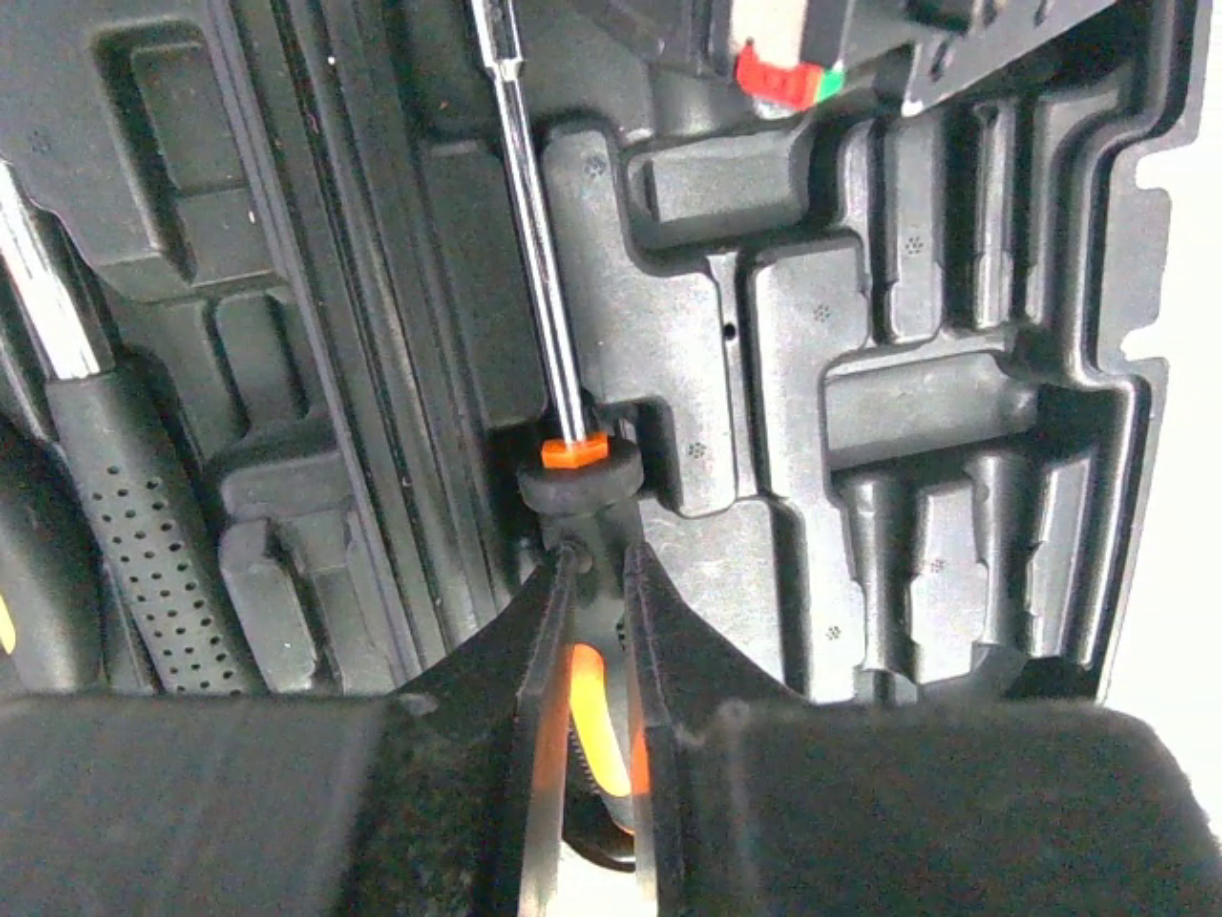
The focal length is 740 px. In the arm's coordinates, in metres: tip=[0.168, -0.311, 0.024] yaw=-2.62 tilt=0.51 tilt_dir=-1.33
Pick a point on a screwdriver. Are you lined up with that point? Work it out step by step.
Screwdriver: pixel (128, 476)
Where the gripper would land: (596, 560)
Gap right in the image ≈ -0.080 m
Gap up in the image ≈ 0.025 m
Image right, in the arm's axes = (cos(yaw), sin(yaw)) = (cos(-2.62), sin(-2.62)) = (-0.867, -0.498)
Image up, in the arm's axes = (-sin(yaw), cos(yaw)) = (0.498, -0.867)
Move = gap right * image right + gap up * image up = -0.080 * (-0.867, -0.498) + 0.025 * (0.498, -0.867) = (0.082, 0.018) m
New position = tip + move = (0.168, -0.311) + (0.082, 0.018) = (0.250, -0.293) m
Length of the move = sqrt(0.082^2 + 0.018^2) = 0.084 m
Lined up (within 0.02 m)? 0.084 >= 0.02, so no
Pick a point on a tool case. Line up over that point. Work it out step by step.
Tool case: pixel (854, 314)
Where the gripper would land: (596, 560)
Gap right in the image ≈ 0.047 m
Gap up in the image ≈ 0.049 m
Image right, in the arm's axes = (cos(yaw), sin(yaw)) = (cos(-2.62), sin(-2.62)) = (-0.867, -0.498)
Image up, in the arm's axes = (-sin(yaw), cos(yaw)) = (0.498, -0.867)
Move = gap right * image right + gap up * image up = 0.047 * (-0.867, -0.498) + 0.049 * (0.498, -0.867) = (-0.016, -0.066) m
New position = tip + move = (0.168, -0.311) + (-0.016, -0.066) = (0.152, -0.377) m
Length of the move = sqrt((-0.016)^2 + (-0.066)^2) = 0.068 m
Lined up to begin with (within 0.02 m)? 0.068 >= 0.02, so no
